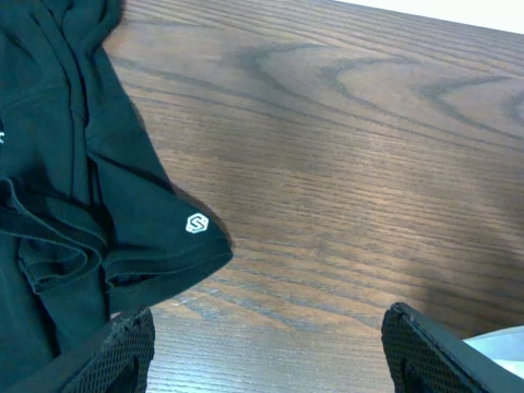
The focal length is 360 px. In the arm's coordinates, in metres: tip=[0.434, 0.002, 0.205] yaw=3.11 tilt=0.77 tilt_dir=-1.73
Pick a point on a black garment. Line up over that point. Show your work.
Black garment: at (64, 240)
Where the gripper would land: (236, 312)
Offset right in the image ≈ -0.130 m
Offset up in the image ≈ 0.049 m
Image right, in the arm's axes = (cos(yaw), sin(yaw)) = (cos(3.11), sin(3.11)) = (-1.000, 0.032)
Image up, in the arm's axes = (-sin(yaw), cos(yaw)) = (-0.032, -1.000)
Move = offset right * image right + offset up * image up = -0.130 * (-1.000, 0.032) + 0.049 * (-0.032, -1.000) = (0.128, -0.053) m
New position = tip + move = (0.434, 0.002) + (0.128, -0.053) = (0.562, -0.051) m
Distance to move = sqrt(0.128^2 + (-0.053)^2) = 0.139 m
Already lined up (within 0.02 m)? 0.139 >= 0.02, so no
